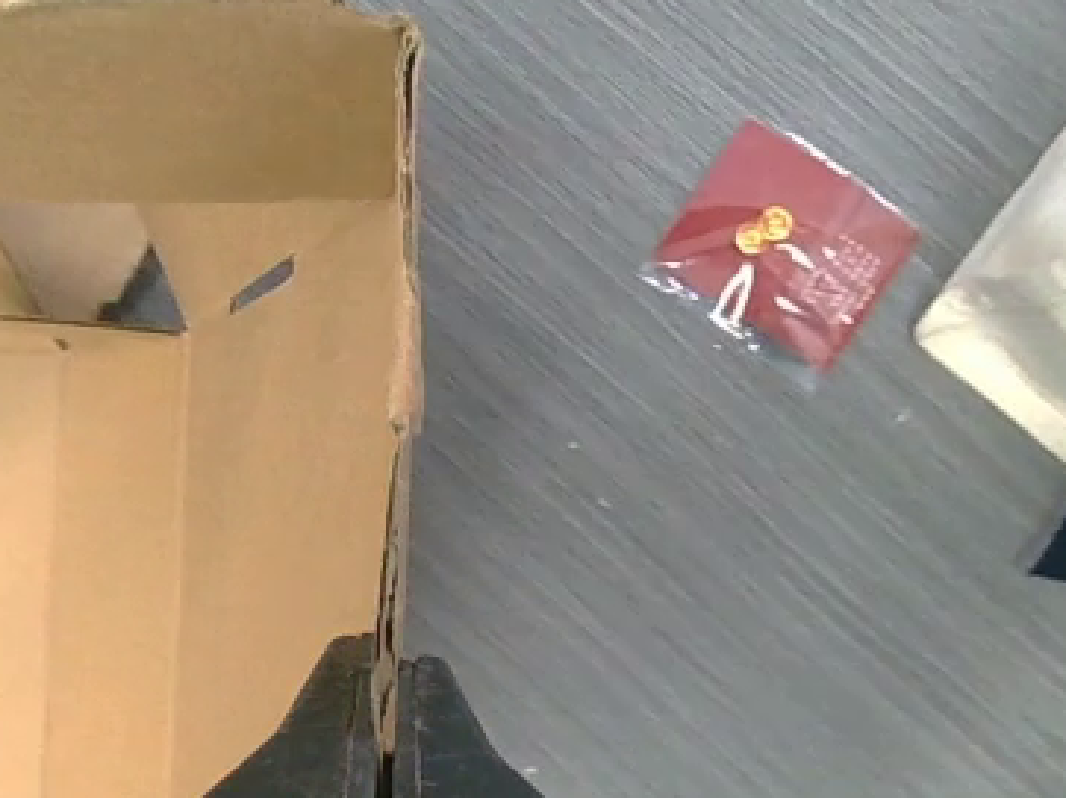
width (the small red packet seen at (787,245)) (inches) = 3
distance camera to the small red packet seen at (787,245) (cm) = 38
